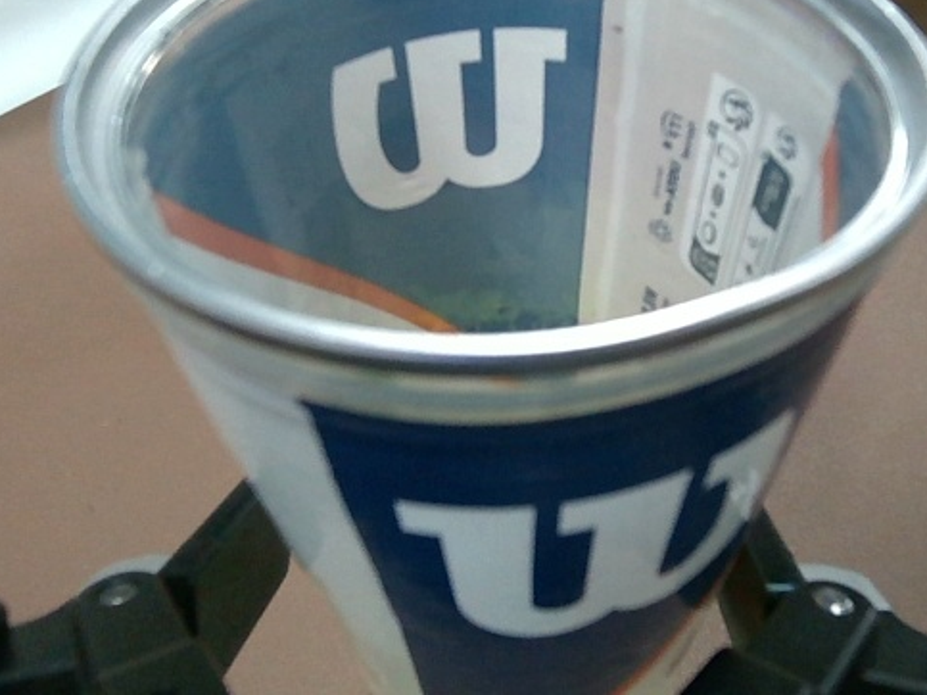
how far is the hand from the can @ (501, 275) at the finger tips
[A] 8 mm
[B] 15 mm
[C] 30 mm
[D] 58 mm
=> [D] 58 mm
